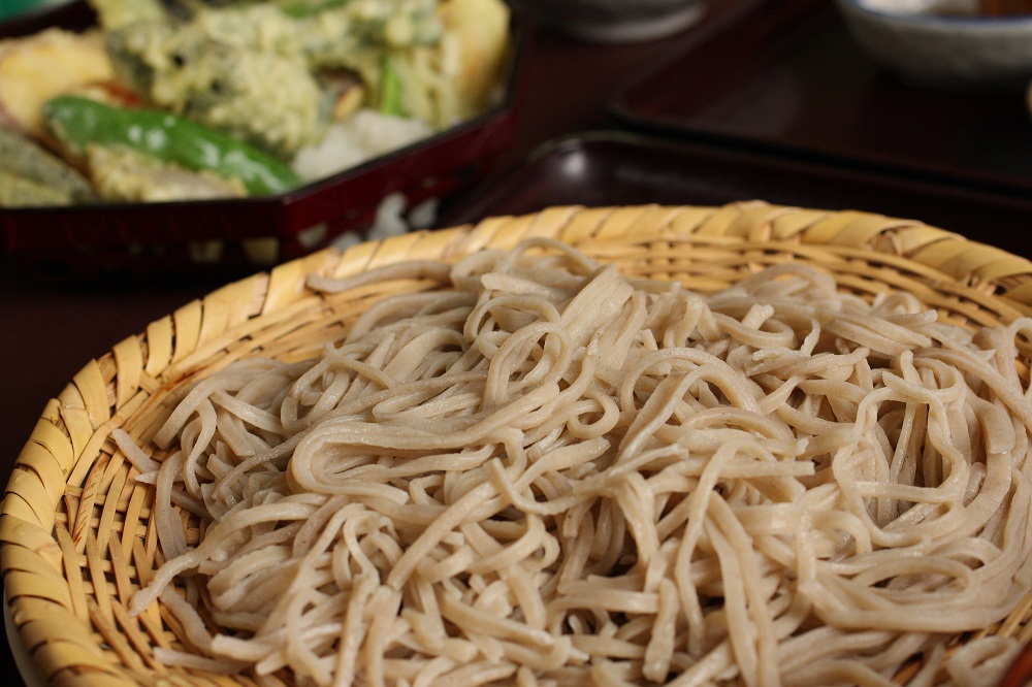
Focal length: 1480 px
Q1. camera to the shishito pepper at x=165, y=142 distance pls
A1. 435 mm

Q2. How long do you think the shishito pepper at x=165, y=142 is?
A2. 78 mm

